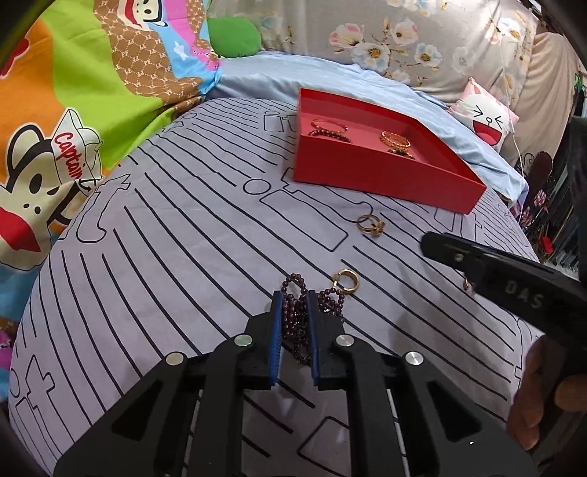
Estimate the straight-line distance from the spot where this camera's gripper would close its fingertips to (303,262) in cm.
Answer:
3.2

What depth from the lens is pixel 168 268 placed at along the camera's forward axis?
0.134m

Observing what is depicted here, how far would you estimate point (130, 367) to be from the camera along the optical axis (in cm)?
8.6

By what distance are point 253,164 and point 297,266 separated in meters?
0.130

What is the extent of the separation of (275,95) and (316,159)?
15.30 inches

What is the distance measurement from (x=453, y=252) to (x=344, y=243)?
0.084 metres

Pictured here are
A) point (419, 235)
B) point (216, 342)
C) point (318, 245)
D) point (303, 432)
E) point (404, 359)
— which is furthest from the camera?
point (419, 235)

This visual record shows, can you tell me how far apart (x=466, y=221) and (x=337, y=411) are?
27.1cm

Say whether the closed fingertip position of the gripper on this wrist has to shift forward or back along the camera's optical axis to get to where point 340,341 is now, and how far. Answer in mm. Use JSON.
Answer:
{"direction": "back", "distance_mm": 55}

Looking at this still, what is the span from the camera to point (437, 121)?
536mm

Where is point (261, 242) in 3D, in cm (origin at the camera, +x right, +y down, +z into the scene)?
(-2.3, 0.3, 16.1)

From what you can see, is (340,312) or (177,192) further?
(177,192)

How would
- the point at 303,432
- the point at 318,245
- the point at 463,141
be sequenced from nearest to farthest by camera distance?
the point at 303,432
the point at 318,245
the point at 463,141

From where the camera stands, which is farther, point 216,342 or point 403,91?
point 403,91

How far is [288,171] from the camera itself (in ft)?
0.746

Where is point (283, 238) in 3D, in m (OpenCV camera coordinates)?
(-0.007, 0.000, 0.166)

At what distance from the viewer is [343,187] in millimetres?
219

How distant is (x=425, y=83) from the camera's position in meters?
0.944

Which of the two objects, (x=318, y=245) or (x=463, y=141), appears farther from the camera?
(x=463, y=141)

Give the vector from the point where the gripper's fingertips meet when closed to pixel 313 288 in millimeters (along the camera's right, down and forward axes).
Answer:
(13, -2, 14)

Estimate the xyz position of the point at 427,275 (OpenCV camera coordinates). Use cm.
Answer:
(11.3, 3.1, 16.5)

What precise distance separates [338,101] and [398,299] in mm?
356

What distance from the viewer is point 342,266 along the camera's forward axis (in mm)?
159

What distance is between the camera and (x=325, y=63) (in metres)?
0.883

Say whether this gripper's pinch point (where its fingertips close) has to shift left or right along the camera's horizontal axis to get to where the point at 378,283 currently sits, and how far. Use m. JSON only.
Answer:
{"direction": "right", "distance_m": 0.061}

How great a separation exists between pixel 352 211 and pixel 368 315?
9.9cm

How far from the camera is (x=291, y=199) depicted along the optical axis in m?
0.197
